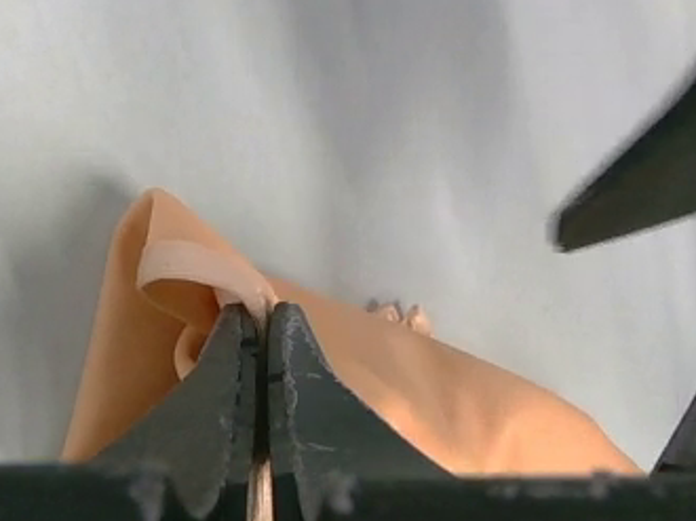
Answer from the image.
(1) What's the range from the camera to the spot at pixel [517, 178]?
Solution: about 291 mm
(2) In this image, which is closer: the spot at pixel [654, 218] or the spot at pixel [680, 346]?
Solution: the spot at pixel [654, 218]
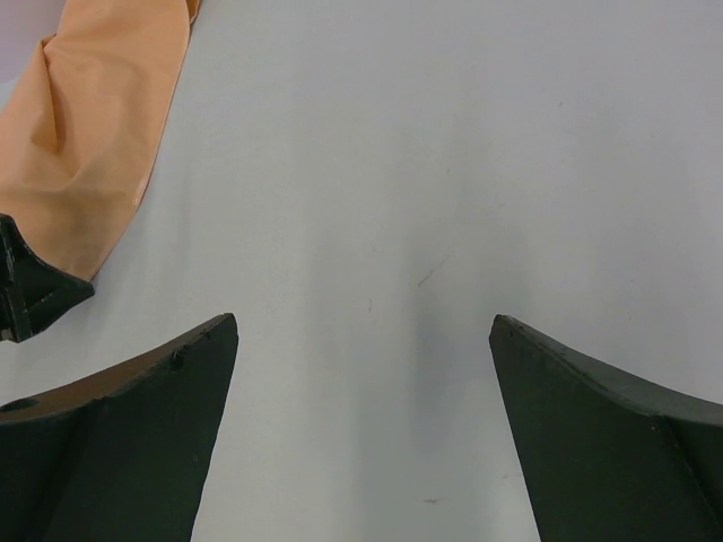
(3) What's the range from the camera to the spot at pixel [409, 200]?
Solution: about 316 mm
(4) In this image, which is closer: the spot at pixel [393, 122] or the spot at pixel [189, 377]?
Solution: the spot at pixel [189, 377]
